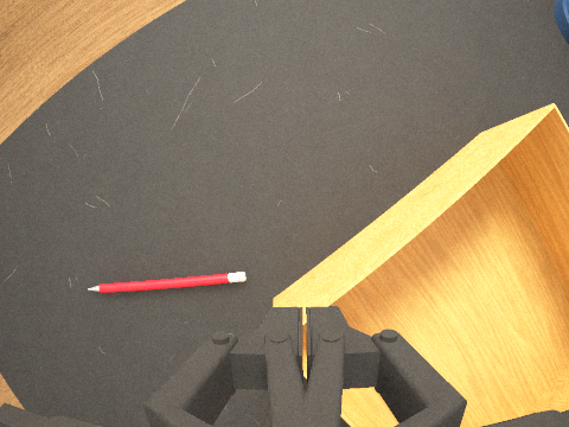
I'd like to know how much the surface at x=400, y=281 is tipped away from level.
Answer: approximately 0 degrees
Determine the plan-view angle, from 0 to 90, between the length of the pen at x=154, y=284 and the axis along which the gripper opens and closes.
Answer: approximately 6 degrees
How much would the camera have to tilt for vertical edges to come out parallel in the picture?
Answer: approximately 88 degrees
